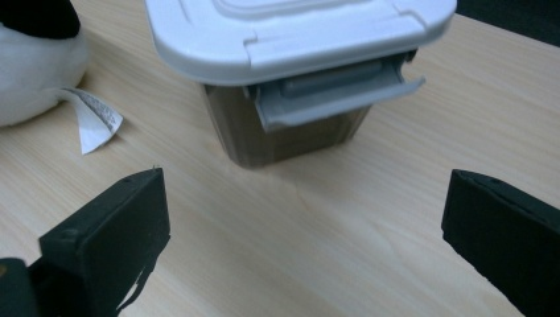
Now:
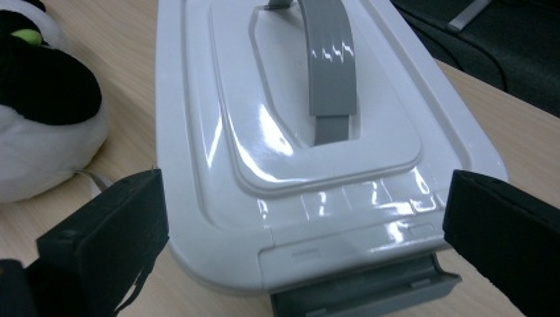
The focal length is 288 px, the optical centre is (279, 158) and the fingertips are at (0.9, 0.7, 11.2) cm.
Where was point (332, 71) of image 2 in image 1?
out of view
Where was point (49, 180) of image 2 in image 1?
[34, 99]
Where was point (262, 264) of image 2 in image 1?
[248, 50]
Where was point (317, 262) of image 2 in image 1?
[300, 48]
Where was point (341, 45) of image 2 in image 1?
out of view
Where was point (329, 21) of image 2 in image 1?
out of view
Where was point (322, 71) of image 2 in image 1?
out of view
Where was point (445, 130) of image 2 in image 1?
out of view
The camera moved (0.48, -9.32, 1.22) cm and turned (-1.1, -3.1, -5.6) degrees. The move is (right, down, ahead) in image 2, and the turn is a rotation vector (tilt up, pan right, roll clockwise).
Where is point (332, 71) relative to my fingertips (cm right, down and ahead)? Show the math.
In image 1: out of view, so can't triangulate
Depth ~ 15.0 cm
Right of the camera = (x - centre x) * depth / focal length = (332 - 279) * 15.0 / 288 = 2.8 cm
Down from the camera = (y - centre y) * depth / focal length = (71 - 158) * 15.0 / 288 = -4.5 cm
From the fingertips = (right, down, depth) - fingertips = (2.8, -4.5, 15.0) - (0.9, 0.7, 11.2) = (1.9, -5.2, 3.8) cm
Is that point where the fingertips would close? no
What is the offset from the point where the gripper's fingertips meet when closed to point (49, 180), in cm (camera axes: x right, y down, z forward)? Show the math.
In image 1: (34, 99)
Lens distortion: small
Corrected for the turn = (34, 99) rotated by (1.1, 3.1, 5.6) degrees = (65, 74)
Parallax in y = 74 - 180 = -106 px
Pixels from centre = 74 - 158 = -84 px
Depth = (focal length * move down - pixels from centre * move ahead) / parallax = (288 * (-9.32) - (-84) * 1.22) / (-106) = (-2684.16 - (-102.48)) / (-106) = -2581.68 / (-106) = 24.4 cm
Right of the camera ~ -19.7 cm
Down from the camera ~ 1.9 cm
From the fingertips = (right, down, depth) - fingertips = (-19.7, 1.9, 24.4) - (0.9, 0.7, 11.2) = (-20.6, 1.2, 13.2) cm
Is that point where the fingertips would close? no
